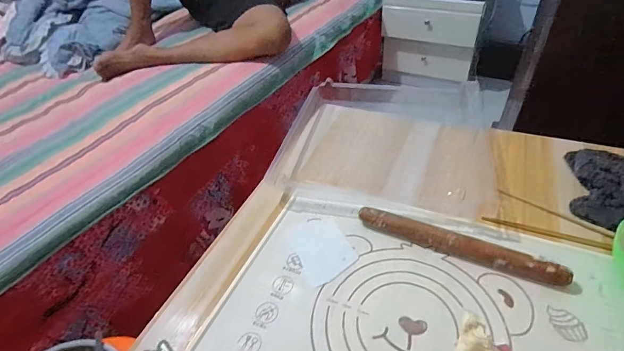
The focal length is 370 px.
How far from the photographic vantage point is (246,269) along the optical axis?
1.776 feet

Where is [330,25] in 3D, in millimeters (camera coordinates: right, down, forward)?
(74, -584, 1441)

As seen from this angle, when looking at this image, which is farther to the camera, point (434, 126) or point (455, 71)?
point (455, 71)

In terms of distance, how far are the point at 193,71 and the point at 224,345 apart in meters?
0.870

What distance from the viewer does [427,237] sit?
53.3 cm

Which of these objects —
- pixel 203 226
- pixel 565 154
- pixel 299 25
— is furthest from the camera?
pixel 299 25

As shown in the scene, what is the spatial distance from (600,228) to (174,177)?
861 millimetres

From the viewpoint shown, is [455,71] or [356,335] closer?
[356,335]

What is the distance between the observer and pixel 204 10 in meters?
1.478

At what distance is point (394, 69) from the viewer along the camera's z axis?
195.0 cm

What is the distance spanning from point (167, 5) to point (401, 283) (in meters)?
1.523

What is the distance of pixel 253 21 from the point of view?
1.160 meters

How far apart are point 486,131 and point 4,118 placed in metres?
1.217

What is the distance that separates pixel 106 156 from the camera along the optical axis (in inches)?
34.33

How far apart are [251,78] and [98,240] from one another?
24.46 inches

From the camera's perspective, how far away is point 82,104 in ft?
3.407

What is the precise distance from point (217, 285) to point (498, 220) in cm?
43.4

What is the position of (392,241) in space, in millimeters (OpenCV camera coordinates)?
(121, 100, 557)

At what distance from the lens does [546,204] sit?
59.2 cm

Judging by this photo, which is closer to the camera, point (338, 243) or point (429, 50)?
point (338, 243)

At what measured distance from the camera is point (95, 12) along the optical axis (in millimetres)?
1371

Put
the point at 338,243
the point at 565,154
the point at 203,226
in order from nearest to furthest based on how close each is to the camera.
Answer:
the point at 338,243, the point at 565,154, the point at 203,226

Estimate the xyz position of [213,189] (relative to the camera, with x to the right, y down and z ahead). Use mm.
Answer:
(-279, 39, 1051)
